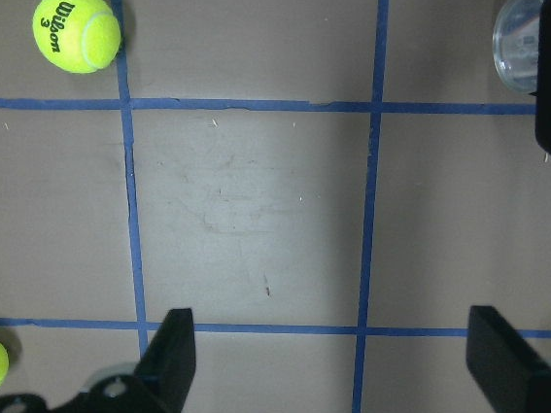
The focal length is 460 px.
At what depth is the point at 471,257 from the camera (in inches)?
18.22

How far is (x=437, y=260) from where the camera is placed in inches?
18.35

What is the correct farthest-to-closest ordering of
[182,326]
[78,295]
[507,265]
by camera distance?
[78,295]
[507,265]
[182,326]

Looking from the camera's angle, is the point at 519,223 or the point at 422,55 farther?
the point at 519,223

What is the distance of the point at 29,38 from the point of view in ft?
1.41

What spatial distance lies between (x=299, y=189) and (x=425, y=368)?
0.25 m

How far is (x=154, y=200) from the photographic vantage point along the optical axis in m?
0.47

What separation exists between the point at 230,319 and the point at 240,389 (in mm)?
90

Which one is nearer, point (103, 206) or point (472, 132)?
point (472, 132)

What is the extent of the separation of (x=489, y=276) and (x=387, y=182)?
15.1 cm

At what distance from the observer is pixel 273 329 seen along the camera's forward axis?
0.50 m

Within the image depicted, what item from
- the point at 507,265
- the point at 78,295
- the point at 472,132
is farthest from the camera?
the point at 78,295

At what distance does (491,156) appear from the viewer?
0.43 m

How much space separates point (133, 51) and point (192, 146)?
3.97 inches

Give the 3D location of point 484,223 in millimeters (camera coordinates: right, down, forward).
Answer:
(212, 17, 452)

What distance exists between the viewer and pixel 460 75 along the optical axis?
0.41 meters

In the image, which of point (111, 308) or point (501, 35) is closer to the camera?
point (501, 35)

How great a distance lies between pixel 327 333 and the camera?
0.50 m

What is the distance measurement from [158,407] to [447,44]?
0.41m

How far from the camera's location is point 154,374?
110mm

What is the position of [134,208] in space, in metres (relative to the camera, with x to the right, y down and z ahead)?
(-0.143, 0.002, 0.470)

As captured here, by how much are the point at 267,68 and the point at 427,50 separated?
0.15 metres

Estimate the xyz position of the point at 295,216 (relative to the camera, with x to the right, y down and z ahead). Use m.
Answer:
(0.021, 0.010, 0.462)
